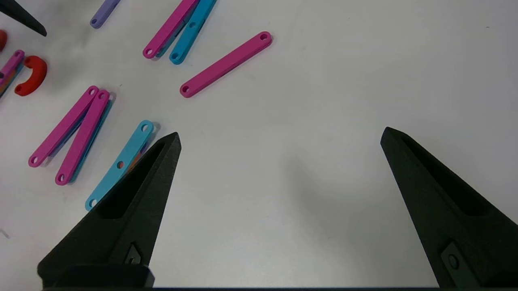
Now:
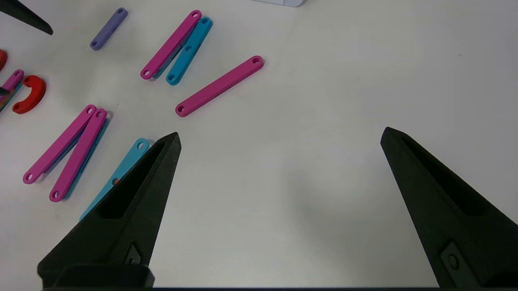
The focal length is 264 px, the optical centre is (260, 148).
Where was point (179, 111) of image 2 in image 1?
[184, 92]
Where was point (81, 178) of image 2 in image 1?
[85, 162]
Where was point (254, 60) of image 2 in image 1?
[262, 37]
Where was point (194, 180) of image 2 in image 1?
[200, 163]
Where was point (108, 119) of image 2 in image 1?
[111, 101]
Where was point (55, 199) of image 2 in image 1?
[61, 182]
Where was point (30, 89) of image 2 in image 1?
[31, 70]
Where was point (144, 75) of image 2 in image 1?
[146, 54]
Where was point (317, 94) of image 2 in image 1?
[330, 72]
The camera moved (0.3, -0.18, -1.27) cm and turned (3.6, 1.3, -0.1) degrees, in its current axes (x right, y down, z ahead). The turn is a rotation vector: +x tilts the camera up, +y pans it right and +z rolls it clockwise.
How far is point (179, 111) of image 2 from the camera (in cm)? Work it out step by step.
Same point in image 1: (184, 92)
Lens distortion: small
With the camera's turn undone = (184, 92) rotated by (-3.6, -1.3, 0.1) degrees = (178, 109)
Shift in y = 109 − 111 = -2 px, too small to triangulate
Depth ≈ 33.2 cm
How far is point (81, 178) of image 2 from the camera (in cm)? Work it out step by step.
Same point in image 1: (85, 162)
Lens distortion: small
With the camera's turn undone = (85, 162) rotated by (-3.6, -1.3, 0.1) degrees = (75, 179)
Shift in x = 75 − 81 = -6 px, too small to triangulate
Depth ≈ 33.2 cm
